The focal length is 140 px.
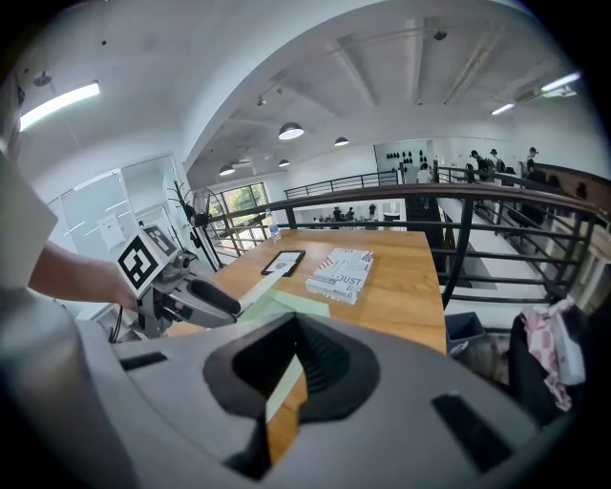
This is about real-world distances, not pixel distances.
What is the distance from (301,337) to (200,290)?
211mm

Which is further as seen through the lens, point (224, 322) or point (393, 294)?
point (393, 294)

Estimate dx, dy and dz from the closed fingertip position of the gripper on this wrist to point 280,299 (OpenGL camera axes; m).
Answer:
(-0.047, -0.112, -0.306)

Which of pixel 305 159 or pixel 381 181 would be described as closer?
pixel 381 181

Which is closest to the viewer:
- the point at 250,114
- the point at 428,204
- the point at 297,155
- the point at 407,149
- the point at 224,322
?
the point at 224,322

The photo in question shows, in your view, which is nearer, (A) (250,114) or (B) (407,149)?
(A) (250,114)

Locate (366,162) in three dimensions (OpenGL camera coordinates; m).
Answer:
(2.808, 3.367, -5.177)

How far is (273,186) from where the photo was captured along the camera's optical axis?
7204mm

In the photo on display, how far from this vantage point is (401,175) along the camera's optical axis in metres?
4.58

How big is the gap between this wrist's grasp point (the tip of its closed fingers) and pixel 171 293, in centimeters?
16.6

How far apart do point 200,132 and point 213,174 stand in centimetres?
362.9

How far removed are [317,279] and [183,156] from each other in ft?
9.95

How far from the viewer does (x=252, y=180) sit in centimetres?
620.8

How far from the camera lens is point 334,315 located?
1.225ft

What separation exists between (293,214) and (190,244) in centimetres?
328.2

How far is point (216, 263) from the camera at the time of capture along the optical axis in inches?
94.48

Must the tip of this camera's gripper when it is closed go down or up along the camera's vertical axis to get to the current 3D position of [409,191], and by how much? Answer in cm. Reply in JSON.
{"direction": "up", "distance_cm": 34.5}

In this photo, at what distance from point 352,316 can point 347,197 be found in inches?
29.85

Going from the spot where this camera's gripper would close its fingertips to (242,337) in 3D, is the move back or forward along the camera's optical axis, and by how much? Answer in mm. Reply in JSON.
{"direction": "back", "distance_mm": 38}

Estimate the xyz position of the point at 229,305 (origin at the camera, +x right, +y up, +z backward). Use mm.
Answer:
(-119, -106, -226)

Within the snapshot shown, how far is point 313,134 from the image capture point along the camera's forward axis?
17.007 ft

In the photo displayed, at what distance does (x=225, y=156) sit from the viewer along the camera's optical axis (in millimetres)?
4488

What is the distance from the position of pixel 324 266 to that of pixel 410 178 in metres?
6.76

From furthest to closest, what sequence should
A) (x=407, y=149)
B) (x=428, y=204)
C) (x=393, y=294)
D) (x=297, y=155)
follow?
(x=297, y=155) > (x=407, y=149) > (x=428, y=204) > (x=393, y=294)

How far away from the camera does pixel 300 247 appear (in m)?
0.81

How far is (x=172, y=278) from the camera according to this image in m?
0.16

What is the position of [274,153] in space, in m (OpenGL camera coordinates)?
(-1.021, 3.922, -5.576)
